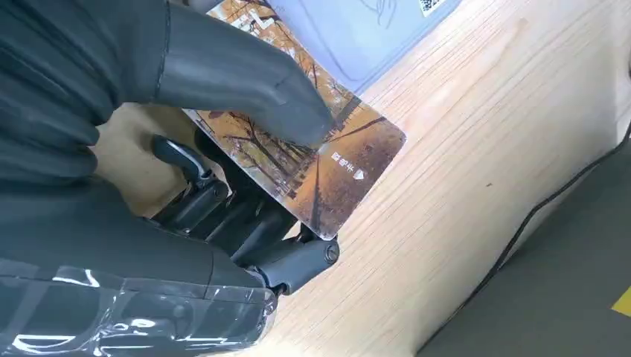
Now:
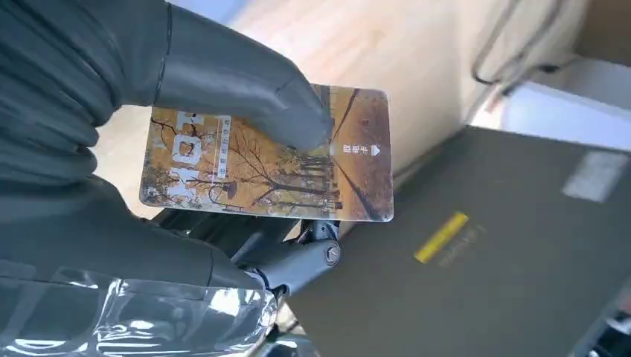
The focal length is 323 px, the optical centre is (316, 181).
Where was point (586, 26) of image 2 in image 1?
out of view
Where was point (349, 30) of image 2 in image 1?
[492, 18]
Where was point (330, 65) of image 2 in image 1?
[472, 62]
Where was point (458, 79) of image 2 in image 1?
[610, 83]
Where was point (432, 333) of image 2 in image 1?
out of view
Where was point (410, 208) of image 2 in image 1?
[571, 246]
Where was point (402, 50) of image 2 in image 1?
[548, 45]
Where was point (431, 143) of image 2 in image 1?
[578, 165]
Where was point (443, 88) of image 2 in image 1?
[593, 93]
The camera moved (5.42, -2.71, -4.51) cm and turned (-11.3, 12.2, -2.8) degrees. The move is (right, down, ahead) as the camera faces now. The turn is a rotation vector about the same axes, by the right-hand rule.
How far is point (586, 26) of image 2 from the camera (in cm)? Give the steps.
Match in image 1: out of view, so can't triangulate
Estimated depth ~ 55.6 cm
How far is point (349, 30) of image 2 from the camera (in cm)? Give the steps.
Match in image 1: (492, 18)
Lens distortion: small
With the camera's turn undone = (492, 18) rotated by (11.3, -12.2, 2.8) degrees = (435, -43)
Parallax in x = 435 - 349 = 86 px
Pixels from centre = 435 - 316 = 119 px
Depth = (focal length * move right - pixels from centre * move ahead) / parallax = (323 * 5.42 - 119 * (-4.51)) / 86 = (1750.66 - (-536.69)) / 86 = 2287.35 / 86 = 26.6 cm
